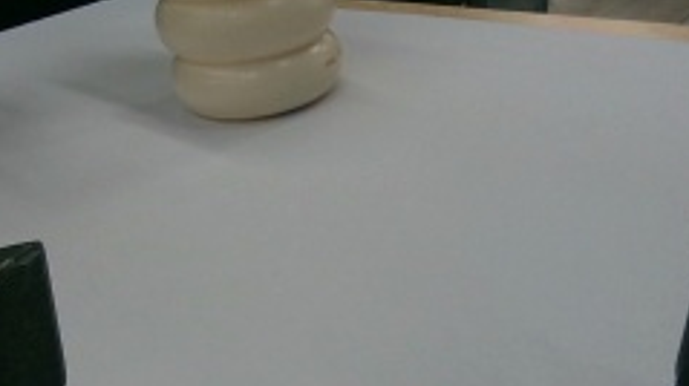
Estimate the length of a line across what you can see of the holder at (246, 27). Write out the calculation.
True span ≈ 9.4 cm
Opposite edges: (157, 24), (330, 24)
Apparent span = 330 - 157 = 173 px
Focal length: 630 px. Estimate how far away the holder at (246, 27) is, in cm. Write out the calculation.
Distance = focal length · true span / apparent span = 630 · 9.4 / 173 = 34.2 cm
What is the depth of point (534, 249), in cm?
22.4
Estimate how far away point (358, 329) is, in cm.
20.2
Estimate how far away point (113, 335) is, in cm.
21.5
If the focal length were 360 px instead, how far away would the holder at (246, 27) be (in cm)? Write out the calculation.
Distance = focal length · true span / apparent span = 360 · 9.4 / 173 = 19.6 cm
